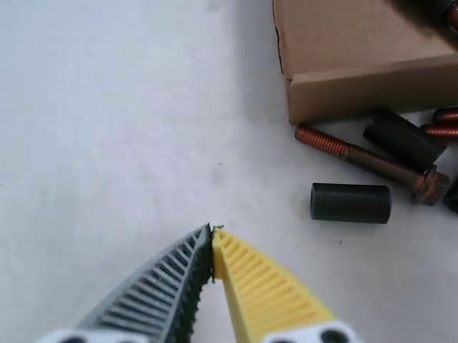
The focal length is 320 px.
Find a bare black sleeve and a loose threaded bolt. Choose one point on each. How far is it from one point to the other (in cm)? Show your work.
Bare black sleeve: at (351, 203), depth: about 15.1 cm
Loose threaded bolt: at (358, 158), depth: about 16.5 cm
Gap in the image plane: about 2.3 cm
Depth gap = 16.5 - 15.1 = 1.4 cm
Distance = sqrt(gap in the image plane^2 + depth gap^2) = sqrt(2.3^2 + 1.4^2) = 2.7 cm
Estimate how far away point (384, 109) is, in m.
0.170
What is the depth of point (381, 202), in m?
0.147
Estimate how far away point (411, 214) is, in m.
0.155
